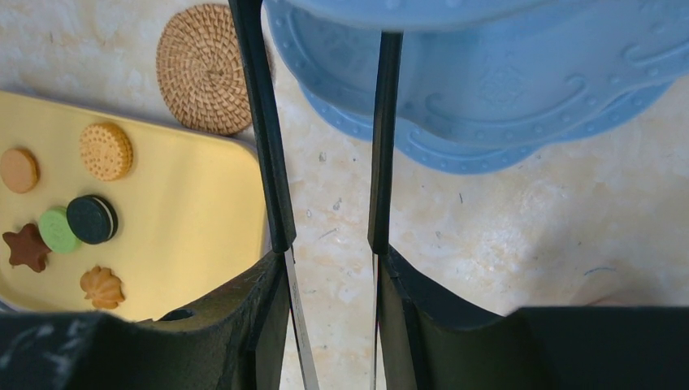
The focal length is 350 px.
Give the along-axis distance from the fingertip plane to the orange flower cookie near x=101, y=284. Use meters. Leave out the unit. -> 0.070
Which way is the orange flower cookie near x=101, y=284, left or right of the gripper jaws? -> left
